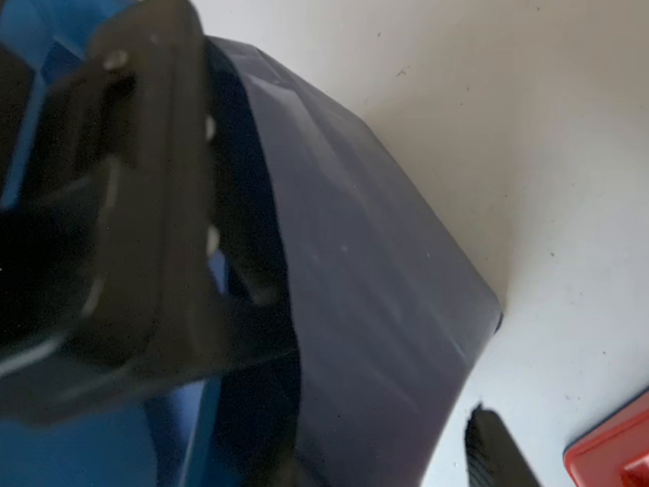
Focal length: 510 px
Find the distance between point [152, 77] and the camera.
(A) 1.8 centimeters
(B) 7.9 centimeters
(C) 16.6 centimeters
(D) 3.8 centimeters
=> (B) 7.9 centimeters
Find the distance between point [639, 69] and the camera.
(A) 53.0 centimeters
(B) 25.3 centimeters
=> (B) 25.3 centimeters
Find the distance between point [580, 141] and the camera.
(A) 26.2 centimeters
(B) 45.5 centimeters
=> (A) 26.2 centimeters
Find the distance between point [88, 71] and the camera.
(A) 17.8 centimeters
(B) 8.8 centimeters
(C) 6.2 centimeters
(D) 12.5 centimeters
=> (B) 8.8 centimeters
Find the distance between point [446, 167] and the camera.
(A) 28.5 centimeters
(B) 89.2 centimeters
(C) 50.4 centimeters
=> (A) 28.5 centimeters
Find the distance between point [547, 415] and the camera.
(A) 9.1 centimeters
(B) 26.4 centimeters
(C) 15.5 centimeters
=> (B) 26.4 centimeters
